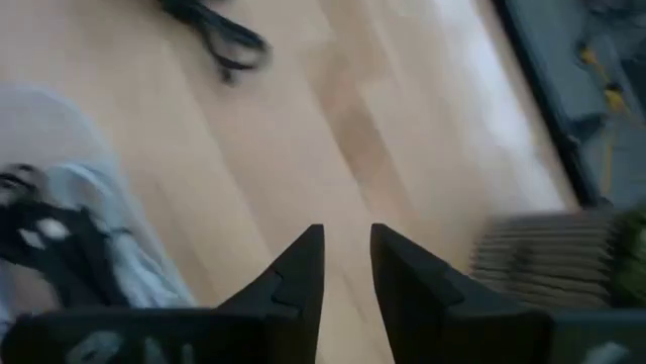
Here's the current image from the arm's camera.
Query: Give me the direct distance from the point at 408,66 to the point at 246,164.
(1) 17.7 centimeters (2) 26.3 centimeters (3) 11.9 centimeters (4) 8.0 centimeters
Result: 1
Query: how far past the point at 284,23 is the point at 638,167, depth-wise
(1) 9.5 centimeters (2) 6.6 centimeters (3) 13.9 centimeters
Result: 3
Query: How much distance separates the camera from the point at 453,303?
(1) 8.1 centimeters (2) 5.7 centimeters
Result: 2
